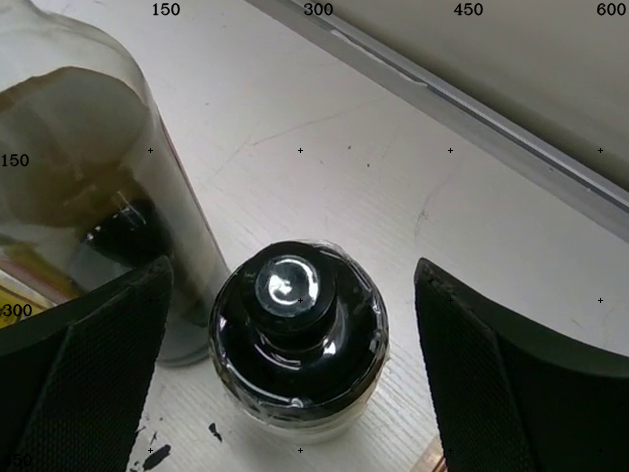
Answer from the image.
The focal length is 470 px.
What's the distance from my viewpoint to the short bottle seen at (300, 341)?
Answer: Roughly 128 mm.
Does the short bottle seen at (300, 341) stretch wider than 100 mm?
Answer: No.
